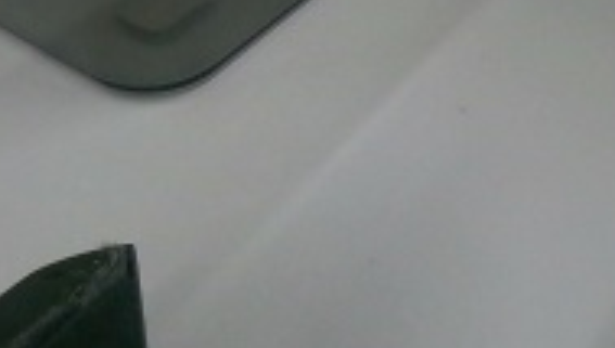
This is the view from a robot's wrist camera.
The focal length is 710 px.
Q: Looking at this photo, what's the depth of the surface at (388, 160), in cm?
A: Somewhere near 17.2 centimetres.
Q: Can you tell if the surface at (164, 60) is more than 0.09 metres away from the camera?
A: Yes.
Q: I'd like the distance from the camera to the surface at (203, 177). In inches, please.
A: That's 6.7 inches.
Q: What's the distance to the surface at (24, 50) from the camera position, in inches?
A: 8.0 inches.
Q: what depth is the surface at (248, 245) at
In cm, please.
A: Approximately 15.8 centimetres.
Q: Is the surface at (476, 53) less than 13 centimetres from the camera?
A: No.
